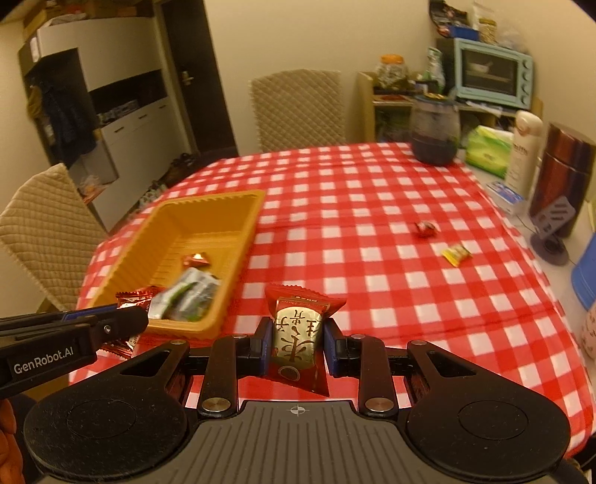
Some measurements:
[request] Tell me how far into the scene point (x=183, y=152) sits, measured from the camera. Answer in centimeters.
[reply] About 305.0 cm.
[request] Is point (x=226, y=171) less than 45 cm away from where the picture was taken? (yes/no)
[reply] No.
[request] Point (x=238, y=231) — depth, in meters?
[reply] About 0.486 m.
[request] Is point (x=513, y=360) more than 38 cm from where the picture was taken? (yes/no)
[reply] No.
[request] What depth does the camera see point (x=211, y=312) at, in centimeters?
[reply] About 27.4 cm.
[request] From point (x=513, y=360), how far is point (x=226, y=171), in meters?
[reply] About 0.754 m.
